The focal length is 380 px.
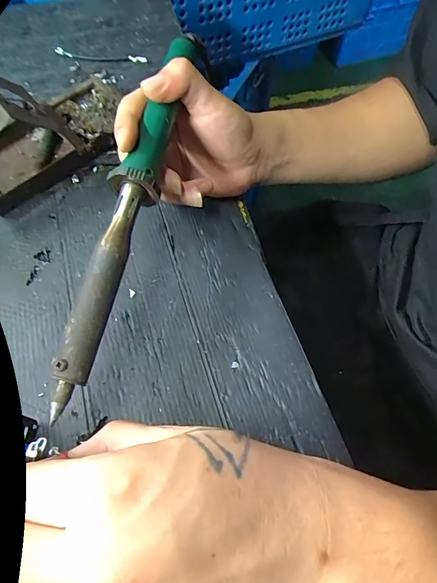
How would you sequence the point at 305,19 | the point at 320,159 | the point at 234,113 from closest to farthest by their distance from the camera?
1. the point at 234,113
2. the point at 320,159
3. the point at 305,19

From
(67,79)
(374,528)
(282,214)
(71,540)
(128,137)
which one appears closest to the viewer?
(71,540)

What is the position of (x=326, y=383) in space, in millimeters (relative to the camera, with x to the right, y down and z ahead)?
(119, 101, 415)

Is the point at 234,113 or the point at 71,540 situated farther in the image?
the point at 234,113

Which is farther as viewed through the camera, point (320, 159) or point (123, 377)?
point (320, 159)

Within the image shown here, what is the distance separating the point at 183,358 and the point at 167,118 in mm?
159

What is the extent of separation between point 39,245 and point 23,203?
0.152 ft

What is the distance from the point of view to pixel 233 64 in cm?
62.7

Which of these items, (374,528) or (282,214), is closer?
(374,528)

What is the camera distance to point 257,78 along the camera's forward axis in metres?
0.682

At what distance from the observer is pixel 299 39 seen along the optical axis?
0.639 metres

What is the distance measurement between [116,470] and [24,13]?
1.684 feet

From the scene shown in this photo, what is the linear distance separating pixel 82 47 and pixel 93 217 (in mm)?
239

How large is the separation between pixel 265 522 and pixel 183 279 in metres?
0.181

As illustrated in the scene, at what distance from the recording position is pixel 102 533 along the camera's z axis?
0.123m

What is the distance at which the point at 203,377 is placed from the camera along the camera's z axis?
24.9cm

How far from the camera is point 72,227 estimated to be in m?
0.309

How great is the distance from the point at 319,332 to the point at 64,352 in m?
0.314

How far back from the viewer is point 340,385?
1.345 ft

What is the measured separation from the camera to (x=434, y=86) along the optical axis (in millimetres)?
308

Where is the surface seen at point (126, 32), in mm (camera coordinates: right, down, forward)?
(-103, -289, 423)

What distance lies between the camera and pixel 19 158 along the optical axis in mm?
344

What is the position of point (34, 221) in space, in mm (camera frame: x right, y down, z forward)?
(-151, -58, 312)
